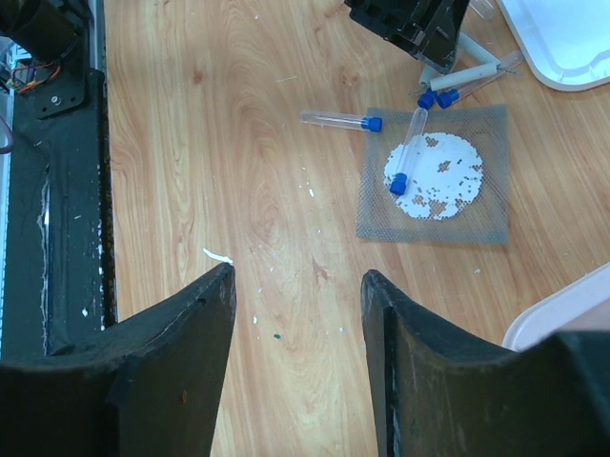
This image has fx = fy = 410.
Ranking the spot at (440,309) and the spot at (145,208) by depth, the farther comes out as the spot at (145,208).
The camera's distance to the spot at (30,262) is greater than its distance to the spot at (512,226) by 11.0 centimeters.
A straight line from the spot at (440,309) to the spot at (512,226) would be 9.0 centimeters long.
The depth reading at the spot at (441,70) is 35.0 centimeters.
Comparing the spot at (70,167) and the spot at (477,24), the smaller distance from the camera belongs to the spot at (477,24).
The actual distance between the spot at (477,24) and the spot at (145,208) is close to 37.6 centimeters.
